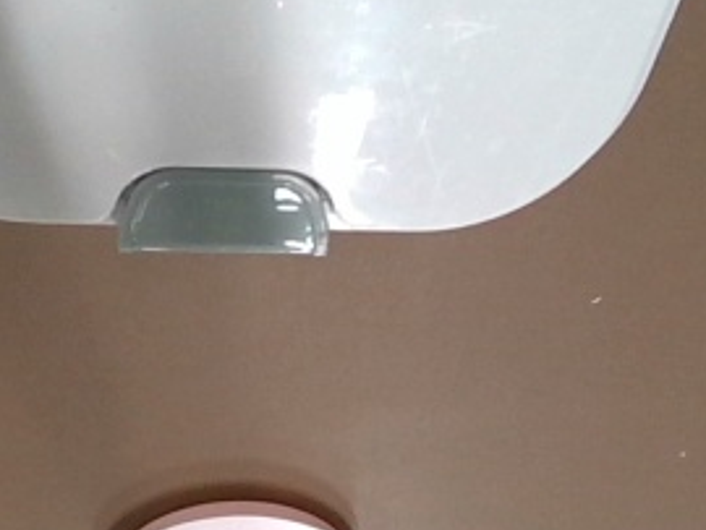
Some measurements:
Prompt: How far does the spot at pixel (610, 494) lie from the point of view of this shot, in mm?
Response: ~698 mm.

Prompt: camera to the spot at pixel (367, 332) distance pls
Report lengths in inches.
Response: ~22.3 in.

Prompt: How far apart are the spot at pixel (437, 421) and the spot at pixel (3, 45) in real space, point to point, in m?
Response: ~0.422 m.

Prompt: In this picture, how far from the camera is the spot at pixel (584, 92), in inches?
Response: ~11.7 in.

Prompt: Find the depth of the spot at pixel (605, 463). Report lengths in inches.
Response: ~26.6 in.

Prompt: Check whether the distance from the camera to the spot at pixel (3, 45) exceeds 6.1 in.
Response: Yes.

